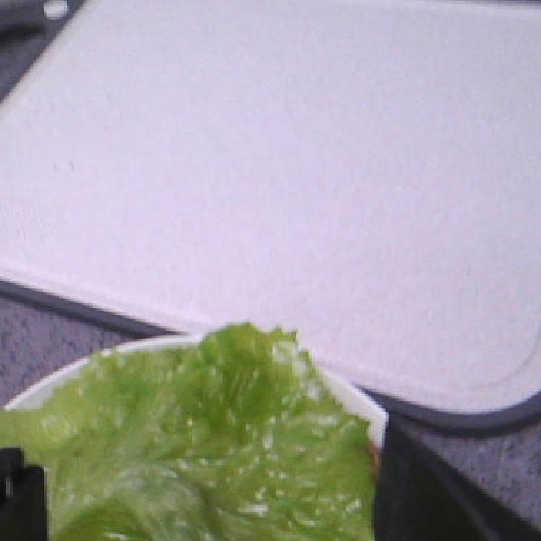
the lettuce at pixel <196, 511> from fingertips, gripper axes (inches; use signs: + is right and up and forward): -0.1, -2.2, 2.7
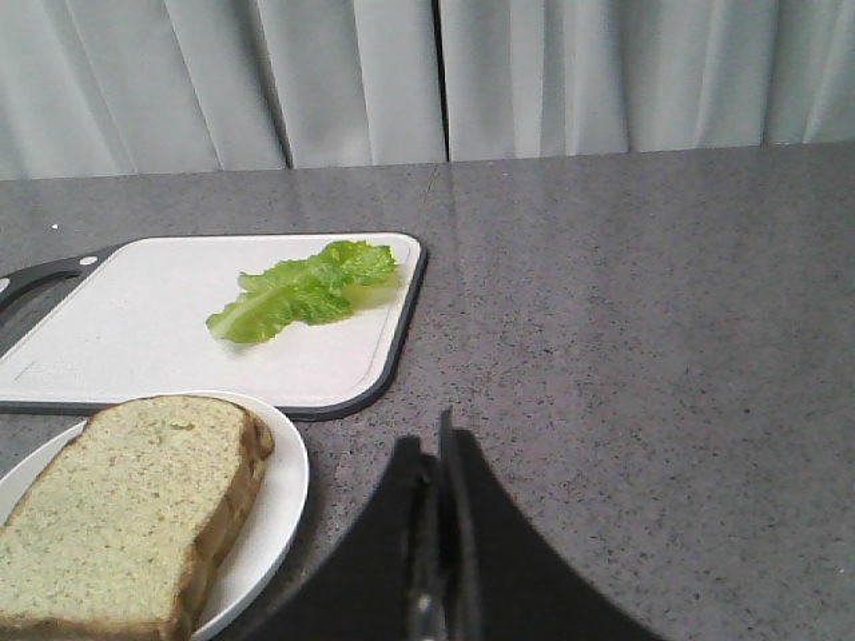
the bread from fingertips, gripper axes (inches; count right and up and forward as positive): -5.9, -5.3, 6.8
